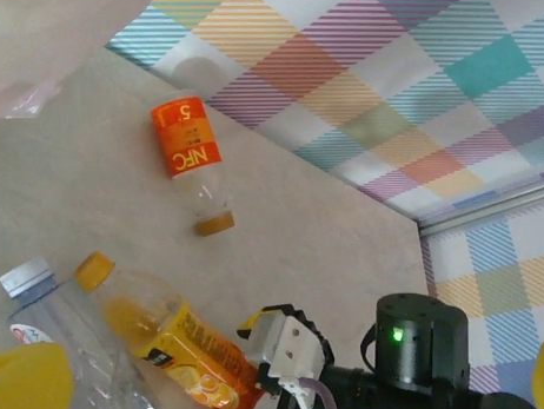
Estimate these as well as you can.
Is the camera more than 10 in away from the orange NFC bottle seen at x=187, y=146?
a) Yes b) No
a)
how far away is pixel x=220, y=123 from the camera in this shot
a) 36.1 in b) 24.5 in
b)
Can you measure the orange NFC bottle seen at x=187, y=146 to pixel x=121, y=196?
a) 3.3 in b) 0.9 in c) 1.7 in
a)
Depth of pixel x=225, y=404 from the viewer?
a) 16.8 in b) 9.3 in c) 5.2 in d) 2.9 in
a)
